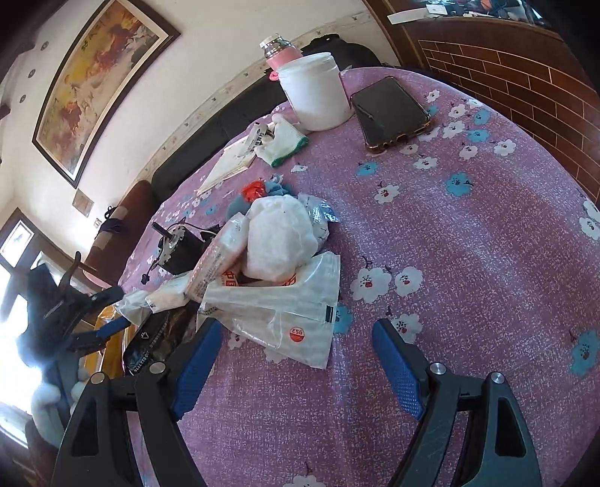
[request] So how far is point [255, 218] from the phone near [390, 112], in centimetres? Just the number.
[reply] 19.4
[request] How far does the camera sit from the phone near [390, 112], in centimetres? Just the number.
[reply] 20.4
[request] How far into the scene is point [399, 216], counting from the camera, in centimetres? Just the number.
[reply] 15.2
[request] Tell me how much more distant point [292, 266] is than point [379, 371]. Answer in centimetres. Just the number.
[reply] 3.6
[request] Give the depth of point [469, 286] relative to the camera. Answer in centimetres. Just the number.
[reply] 9.8
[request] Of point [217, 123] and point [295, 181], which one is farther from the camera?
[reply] point [217, 123]
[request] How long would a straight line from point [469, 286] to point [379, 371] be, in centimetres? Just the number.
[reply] 6.7
